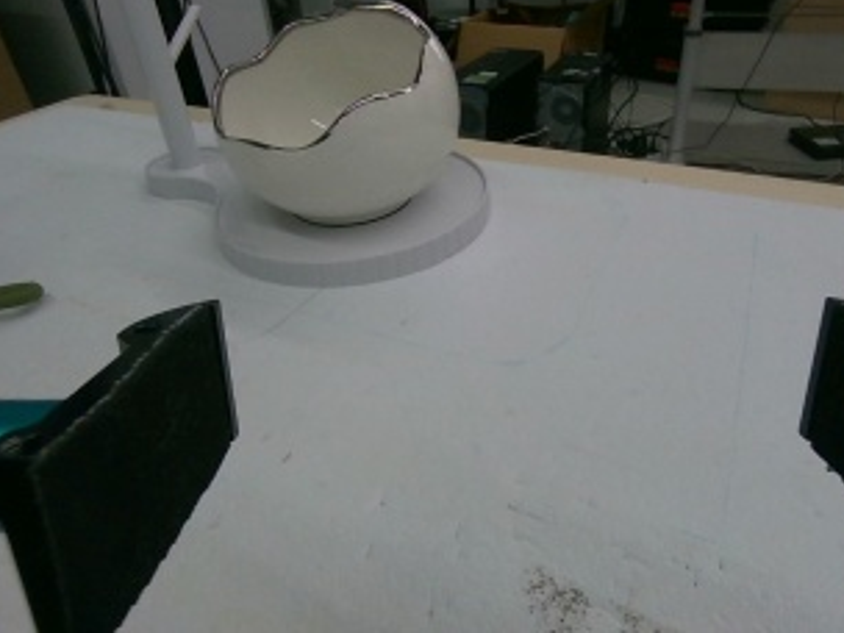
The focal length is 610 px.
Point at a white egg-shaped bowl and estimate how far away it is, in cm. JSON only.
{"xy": [367, 59], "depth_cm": 36.0}
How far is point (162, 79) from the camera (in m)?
0.395
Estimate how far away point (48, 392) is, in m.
0.260
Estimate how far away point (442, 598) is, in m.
0.176
